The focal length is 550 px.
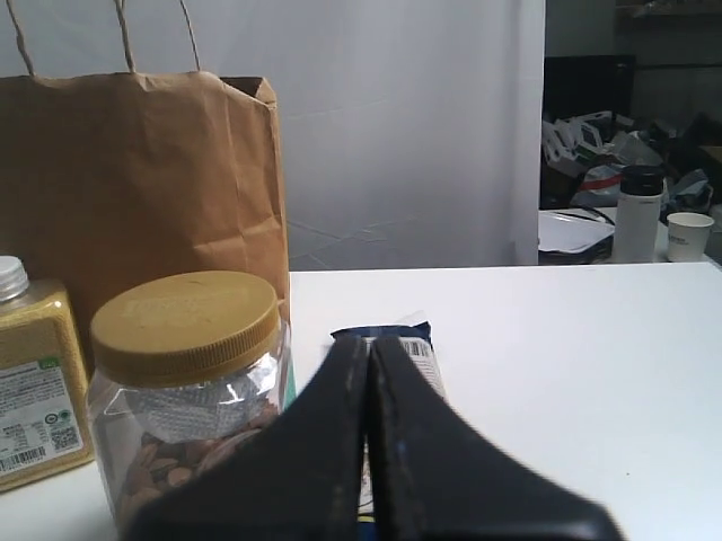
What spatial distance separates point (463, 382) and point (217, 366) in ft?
0.906

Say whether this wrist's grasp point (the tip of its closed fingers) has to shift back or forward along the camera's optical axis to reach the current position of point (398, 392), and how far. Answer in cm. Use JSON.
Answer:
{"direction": "back", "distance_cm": 3.1}

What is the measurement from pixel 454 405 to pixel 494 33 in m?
0.568

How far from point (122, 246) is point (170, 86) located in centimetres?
12.7

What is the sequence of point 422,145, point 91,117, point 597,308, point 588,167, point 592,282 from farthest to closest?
point 588,167
point 422,145
point 592,282
point 597,308
point 91,117

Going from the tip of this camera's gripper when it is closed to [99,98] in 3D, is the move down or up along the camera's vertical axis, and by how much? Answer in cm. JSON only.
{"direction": "up", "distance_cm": 14.0}

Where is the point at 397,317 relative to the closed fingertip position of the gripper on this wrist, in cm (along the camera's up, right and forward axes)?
(-4.1, 3.8, 47.5)

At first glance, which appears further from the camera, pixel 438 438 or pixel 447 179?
pixel 447 179

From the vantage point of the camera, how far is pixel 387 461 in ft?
0.239

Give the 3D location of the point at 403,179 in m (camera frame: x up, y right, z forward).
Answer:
(0.112, 0.071, 0.915)

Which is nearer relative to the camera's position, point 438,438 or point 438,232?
point 438,438

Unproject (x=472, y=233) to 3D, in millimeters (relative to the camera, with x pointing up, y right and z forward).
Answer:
(24, 188, 932)

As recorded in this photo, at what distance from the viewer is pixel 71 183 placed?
41.1 centimetres

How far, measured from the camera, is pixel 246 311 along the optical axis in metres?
0.288

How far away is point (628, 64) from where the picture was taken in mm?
3325

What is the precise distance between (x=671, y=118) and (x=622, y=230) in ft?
9.484

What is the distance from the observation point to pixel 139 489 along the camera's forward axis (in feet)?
0.937

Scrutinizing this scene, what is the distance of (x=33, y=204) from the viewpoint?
0.413m

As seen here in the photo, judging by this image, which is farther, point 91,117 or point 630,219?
point 630,219

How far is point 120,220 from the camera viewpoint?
0.424 m

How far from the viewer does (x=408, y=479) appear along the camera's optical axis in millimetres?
63

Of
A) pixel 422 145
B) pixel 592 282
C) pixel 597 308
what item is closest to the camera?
pixel 597 308

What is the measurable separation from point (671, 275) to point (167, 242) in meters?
0.567

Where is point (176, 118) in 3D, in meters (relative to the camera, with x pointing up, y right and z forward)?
(0.096, -0.137, 0.417)

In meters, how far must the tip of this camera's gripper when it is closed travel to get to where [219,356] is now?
0.160

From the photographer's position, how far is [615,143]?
3232 millimetres

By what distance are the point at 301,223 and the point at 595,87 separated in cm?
300.8
